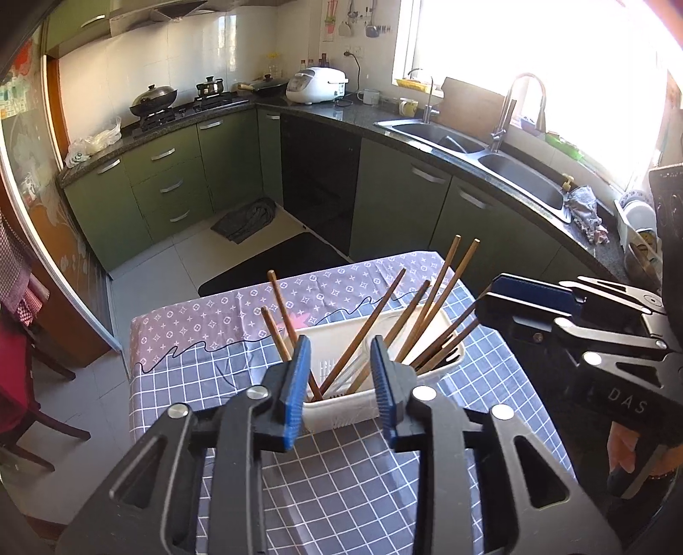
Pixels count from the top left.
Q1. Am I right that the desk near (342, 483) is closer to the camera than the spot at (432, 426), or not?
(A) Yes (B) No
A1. B

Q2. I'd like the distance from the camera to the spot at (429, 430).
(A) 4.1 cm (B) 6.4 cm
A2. B

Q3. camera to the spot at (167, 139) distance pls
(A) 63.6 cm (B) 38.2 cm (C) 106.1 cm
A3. C

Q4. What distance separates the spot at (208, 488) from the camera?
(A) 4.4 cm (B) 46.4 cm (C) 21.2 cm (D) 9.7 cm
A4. C

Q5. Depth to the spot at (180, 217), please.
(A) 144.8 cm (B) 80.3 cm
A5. A

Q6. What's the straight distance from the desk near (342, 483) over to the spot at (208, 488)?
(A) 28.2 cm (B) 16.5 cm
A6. B

